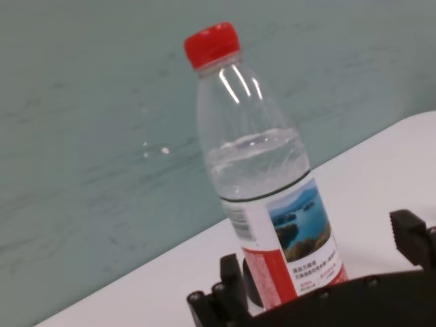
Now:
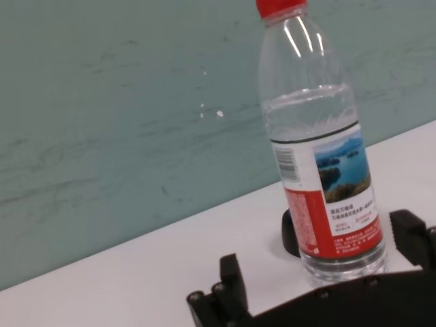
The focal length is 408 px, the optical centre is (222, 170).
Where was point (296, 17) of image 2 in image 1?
[231, 66]
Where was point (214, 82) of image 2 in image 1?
[155, 118]
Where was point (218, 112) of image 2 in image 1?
[163, 149]
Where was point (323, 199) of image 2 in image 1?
[284, 258]
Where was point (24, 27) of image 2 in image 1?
out of view
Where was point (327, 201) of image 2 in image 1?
[288, 261]
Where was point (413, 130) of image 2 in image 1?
[360, 144]
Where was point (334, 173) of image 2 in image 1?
[292, 229]
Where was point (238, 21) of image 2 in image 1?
[174, 53]
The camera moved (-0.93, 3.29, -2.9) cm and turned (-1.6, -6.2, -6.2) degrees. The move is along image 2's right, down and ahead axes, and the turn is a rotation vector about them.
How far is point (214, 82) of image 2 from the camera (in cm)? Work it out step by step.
Same point in image 1: (155, 118)
Lens distortion: small
With the camera's turn undone = (155, 118) rotated by (1.6, 6.2, 6.2) degrees = (206, 103)
Parallax in y = 103 − 82 = 21 px
Pixels from centre = 103 − 170 = -67 px
Depth = (focal length × move down − pixels from centre × move ahead) / parallax = (408 × 3.29 − (-67) × (-2.9)) / 21 = (1342.32 − 194.3) / 21 = 1148.02 / 21 = 54.7 cm
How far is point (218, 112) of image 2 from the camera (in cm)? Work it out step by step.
Same point in image 1: (163, 149)
Lens distortion: small
With the camera's turn undone = (163, 149) rotated by (1.6, 6.2, 6.2) degrees = (211, 134)
Parallax in y = 134 − 112 = 22 px
Pixels from centre = 134 − 170 = -36 px
Depth = (focal length × move down − pixels from centre × move ahead) / parallax = (408 × 3.29 − (-36) × (-2.9)) / 22 = (1342.32 − 104.4) / 22 = 1237.92 / 22 = 56.3 cm
